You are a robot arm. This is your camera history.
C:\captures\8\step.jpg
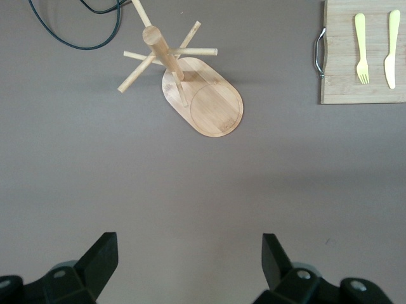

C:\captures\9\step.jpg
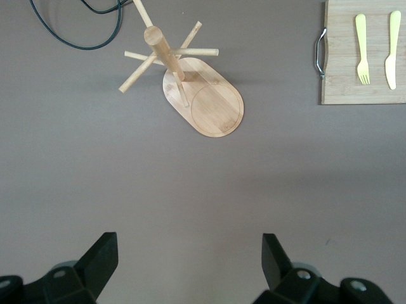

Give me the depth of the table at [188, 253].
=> Approximately 25.9 inches.
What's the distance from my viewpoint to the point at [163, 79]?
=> Approximately 23.3 inches.
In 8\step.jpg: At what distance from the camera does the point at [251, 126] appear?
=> Approximately 24.1 inches.
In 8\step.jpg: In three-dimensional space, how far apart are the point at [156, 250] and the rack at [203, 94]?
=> Approximately 16.7 inches.
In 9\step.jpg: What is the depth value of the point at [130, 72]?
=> Approximately 23.7 inches.
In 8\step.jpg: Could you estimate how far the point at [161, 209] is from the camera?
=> Approximately 25.3 inches.
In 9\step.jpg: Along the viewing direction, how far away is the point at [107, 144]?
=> Approximately 24.6 inches.
